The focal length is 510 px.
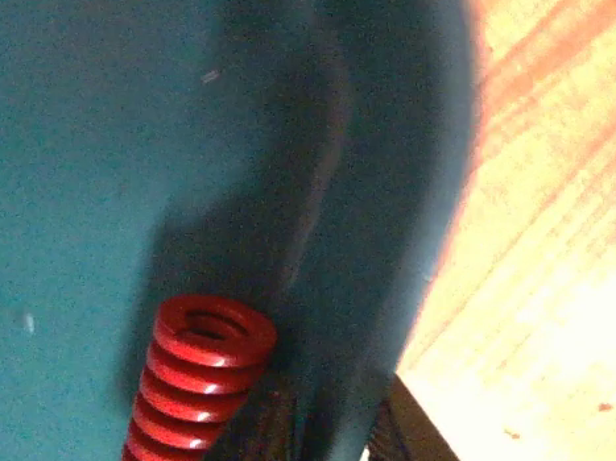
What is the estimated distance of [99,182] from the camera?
138 mm

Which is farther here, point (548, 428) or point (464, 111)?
point (548, 428)

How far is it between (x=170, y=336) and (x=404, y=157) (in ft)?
0.232

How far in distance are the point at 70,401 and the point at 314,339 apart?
82 millimetres

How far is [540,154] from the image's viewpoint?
5.25 inches

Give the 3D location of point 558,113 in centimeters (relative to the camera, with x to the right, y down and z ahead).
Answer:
(6.6, -3.1, 13.1)

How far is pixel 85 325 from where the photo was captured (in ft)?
0.480

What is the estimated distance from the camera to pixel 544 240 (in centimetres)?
13.8

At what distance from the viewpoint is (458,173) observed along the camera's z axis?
12.8 centimetres

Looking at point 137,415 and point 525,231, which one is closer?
point 137,415

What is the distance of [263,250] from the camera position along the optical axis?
0.141m

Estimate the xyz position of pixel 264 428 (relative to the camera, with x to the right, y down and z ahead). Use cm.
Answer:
(-0.6, 3.0, 7.7)

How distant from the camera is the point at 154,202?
0.139m

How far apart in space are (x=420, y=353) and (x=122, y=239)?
89 millimetres

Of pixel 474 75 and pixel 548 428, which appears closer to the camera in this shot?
pixel 474 75

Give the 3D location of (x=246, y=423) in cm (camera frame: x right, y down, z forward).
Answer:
(-0.9, 2.9, 7.9)

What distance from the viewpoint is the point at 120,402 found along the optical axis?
0.151 meters

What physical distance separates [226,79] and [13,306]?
0.086m

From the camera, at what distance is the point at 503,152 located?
0.134 metres

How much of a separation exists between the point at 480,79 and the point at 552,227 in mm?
45

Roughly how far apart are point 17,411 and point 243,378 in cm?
8.2
